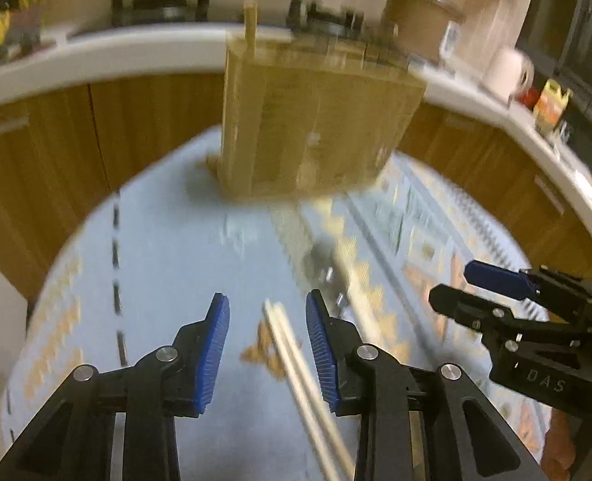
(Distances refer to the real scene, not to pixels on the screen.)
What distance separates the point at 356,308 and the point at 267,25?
0.464m

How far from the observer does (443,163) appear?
2.452 feet

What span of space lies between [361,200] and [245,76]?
192mm

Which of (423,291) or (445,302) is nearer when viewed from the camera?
(445,302)

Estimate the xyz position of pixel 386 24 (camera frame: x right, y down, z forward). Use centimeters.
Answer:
(30.5, -66.6, 66.3)

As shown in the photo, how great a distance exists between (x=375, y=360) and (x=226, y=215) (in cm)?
20.4

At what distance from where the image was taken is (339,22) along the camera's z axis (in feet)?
1.784

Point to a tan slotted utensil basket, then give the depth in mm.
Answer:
(315, 123), 213 mm

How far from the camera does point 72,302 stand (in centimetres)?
16.5

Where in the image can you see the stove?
[160,14]

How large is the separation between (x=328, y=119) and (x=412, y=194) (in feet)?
0.603

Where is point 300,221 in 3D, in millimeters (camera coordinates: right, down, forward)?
(5, -18, 269)

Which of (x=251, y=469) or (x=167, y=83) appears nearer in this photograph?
(x=251, y=469)

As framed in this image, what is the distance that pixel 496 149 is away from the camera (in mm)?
726

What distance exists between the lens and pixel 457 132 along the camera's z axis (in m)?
0.649

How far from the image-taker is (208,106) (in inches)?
14.77

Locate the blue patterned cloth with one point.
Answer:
[159, 275]

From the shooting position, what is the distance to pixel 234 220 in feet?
0.828

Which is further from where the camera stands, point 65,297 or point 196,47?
point 196,47

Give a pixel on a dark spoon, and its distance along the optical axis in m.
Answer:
(322,264), 0.246 m

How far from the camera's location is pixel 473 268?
0.584ft
